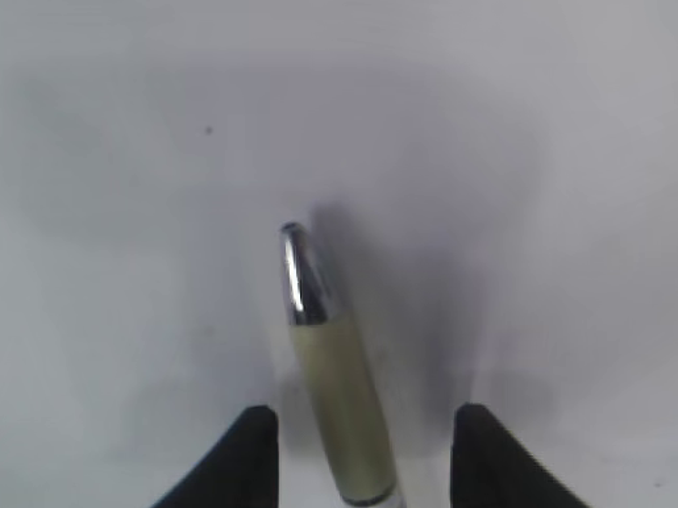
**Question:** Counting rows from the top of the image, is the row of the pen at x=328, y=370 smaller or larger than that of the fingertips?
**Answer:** smaller

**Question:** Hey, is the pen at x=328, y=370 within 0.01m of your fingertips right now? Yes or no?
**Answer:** no

